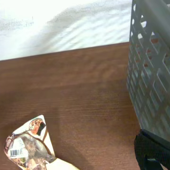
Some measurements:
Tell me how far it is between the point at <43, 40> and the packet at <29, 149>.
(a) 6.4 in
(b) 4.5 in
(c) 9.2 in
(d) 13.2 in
(d) 13.2 in
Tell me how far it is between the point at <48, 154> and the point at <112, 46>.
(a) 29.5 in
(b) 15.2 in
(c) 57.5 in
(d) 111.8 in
(b) 15.2 in
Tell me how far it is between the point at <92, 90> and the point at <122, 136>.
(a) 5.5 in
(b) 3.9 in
(a) 5.5 in
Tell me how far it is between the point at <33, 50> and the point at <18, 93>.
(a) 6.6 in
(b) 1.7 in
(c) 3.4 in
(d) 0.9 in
(a) 6.6 in
